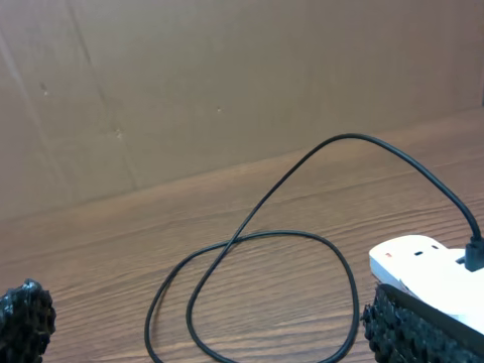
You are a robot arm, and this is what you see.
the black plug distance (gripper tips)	8.8 inches
